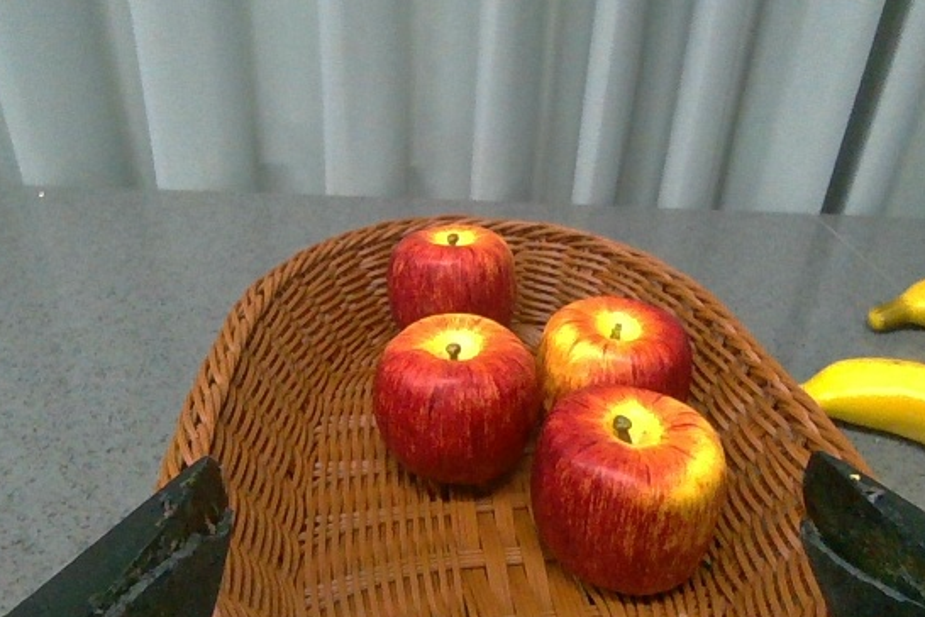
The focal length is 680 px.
To aim the arm at the basket at (385, 592), jog it 0.029 meters left and 0.137 meters down.
The gripper's remaining advance to be level with the basket at (385, 592) is 0.085 meters.
The banana at (924, 404) sits 0.330 meters from the gripper's fingertips.
The approach depth from the fingertips to the red apple at (449, 268) is about 0.229 meters.
